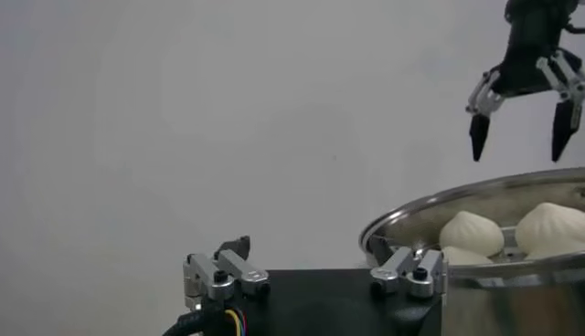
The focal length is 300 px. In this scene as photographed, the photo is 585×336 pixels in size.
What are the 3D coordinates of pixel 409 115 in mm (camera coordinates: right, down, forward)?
(245, -119, 644)

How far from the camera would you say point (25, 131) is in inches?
22.73

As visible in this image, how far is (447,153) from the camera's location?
653mm

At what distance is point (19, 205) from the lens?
1.897 feet

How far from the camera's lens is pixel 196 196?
1.994 feet

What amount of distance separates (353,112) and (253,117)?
8.22 inches

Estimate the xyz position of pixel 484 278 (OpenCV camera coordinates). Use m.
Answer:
(0.134, 0.076, 0.210)

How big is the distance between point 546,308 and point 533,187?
27.3cm

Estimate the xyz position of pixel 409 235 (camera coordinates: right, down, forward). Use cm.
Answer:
(16.9, 9.5, 44.3)

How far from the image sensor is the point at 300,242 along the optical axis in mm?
628

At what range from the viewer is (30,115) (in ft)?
1.896

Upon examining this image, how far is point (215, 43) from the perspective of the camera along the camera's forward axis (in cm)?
60.8

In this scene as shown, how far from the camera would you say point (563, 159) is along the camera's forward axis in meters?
0.674

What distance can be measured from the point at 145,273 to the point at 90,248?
0.119m

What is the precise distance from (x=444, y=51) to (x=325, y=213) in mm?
437

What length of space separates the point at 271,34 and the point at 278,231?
408 mm

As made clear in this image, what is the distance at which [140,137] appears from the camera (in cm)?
59.7

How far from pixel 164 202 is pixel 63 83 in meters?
0.304
